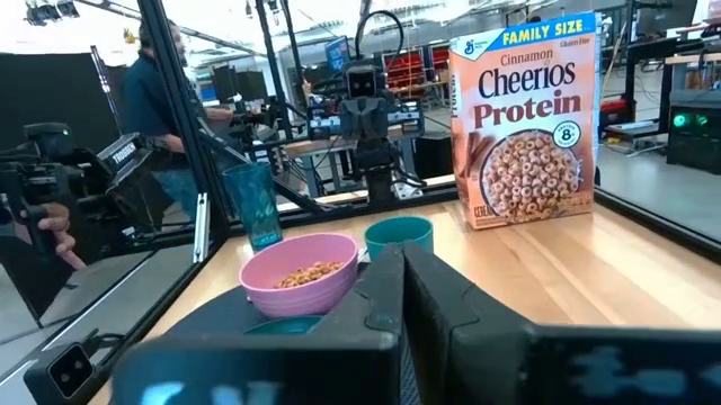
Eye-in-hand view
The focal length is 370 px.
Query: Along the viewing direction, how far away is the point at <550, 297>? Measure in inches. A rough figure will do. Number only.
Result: 16
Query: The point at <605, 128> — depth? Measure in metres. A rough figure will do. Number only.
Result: 4.31
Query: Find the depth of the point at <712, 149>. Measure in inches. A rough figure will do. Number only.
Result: 116
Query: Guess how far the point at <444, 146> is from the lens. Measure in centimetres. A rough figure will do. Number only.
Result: 314
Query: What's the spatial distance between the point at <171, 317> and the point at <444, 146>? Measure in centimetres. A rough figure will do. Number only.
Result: 288
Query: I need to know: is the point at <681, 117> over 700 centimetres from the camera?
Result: no
